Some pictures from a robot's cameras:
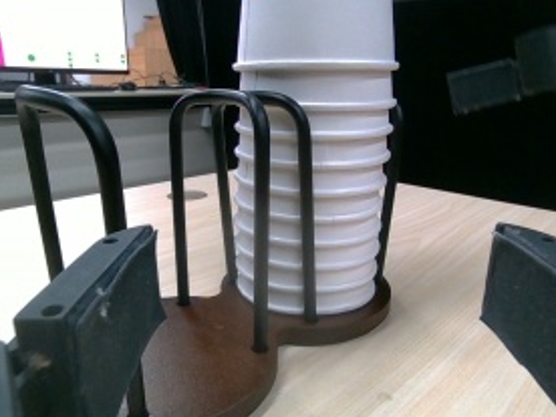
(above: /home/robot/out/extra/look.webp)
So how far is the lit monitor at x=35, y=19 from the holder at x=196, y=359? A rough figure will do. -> ~179 cm
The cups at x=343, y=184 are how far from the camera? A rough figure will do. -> ~22 cm
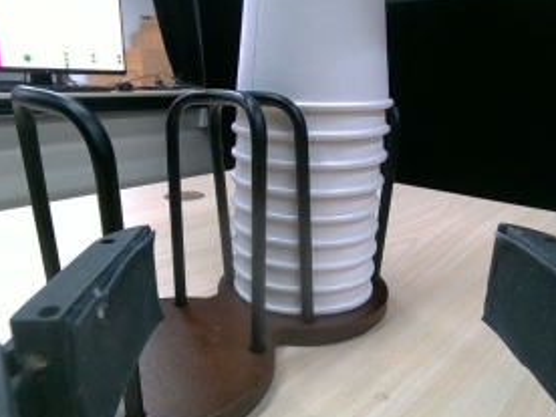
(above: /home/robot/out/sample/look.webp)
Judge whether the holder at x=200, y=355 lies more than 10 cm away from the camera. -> yep
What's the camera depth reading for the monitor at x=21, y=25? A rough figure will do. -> ~157 cm
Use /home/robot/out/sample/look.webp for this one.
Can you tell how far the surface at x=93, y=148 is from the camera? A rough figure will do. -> ~13 cm
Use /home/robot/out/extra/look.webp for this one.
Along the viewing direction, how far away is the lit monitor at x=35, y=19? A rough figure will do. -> ~159 cm
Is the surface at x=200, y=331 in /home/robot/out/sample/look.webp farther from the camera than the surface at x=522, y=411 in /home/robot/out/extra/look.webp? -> yep
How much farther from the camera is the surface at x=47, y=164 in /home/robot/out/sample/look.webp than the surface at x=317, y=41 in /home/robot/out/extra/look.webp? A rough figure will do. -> 123 cm
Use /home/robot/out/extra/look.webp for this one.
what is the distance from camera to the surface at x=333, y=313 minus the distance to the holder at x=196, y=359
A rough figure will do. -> ~4 cm
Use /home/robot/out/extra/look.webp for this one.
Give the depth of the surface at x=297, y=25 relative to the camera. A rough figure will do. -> ~20 cm
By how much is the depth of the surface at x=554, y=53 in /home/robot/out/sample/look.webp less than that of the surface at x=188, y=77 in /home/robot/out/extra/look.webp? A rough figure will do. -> 139 cm
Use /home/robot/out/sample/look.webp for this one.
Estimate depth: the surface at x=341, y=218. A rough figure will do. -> ~22 cm
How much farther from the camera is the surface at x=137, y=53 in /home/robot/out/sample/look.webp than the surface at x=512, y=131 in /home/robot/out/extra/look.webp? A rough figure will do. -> 142 cm
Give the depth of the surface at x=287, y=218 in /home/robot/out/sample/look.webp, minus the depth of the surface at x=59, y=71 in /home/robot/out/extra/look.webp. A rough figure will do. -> -146 cm
